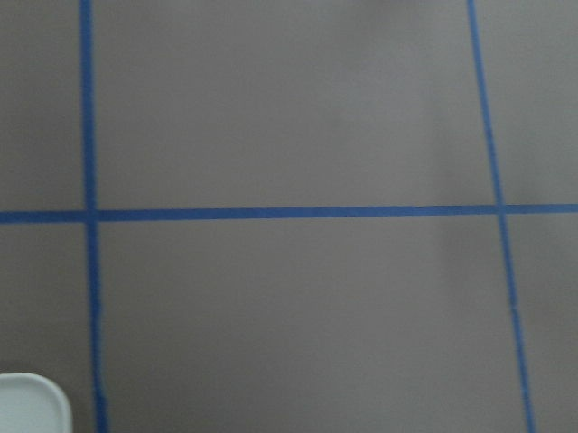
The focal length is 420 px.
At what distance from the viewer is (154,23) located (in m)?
0.38

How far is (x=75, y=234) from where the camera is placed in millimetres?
343

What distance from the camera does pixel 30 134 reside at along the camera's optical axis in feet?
1.13

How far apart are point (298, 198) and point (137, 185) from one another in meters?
0.14

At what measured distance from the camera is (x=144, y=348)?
1.135 feet

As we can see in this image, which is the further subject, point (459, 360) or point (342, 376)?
point (459, 360)

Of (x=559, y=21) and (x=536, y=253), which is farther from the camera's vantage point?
(x=559, y=21)

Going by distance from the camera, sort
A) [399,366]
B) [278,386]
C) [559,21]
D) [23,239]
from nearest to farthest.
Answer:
[23,239], [278,386], [399,366], [559,21]

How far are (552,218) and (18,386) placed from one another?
533mm

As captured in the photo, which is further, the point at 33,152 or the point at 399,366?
the point at 399,366

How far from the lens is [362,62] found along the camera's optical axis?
428 mm

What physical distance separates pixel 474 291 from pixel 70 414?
0.38 m

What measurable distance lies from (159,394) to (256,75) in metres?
0.30

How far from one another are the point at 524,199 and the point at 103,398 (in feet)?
1.49

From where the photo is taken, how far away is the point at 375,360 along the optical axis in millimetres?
393

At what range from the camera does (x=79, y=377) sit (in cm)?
33.2

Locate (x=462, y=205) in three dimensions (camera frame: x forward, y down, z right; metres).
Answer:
(0.437, -0.014, 0.180)

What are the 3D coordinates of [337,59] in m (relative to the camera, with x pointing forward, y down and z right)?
(0.421, -0.160, 0.048)

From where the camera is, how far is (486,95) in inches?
18.16

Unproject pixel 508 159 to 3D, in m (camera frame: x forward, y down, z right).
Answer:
(0.458, -0.065, 0.238)

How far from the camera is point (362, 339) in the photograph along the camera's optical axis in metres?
0.39

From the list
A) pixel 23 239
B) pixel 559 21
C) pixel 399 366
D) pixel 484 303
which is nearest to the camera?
pixel 23 239

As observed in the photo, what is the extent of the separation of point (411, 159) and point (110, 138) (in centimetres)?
28.6
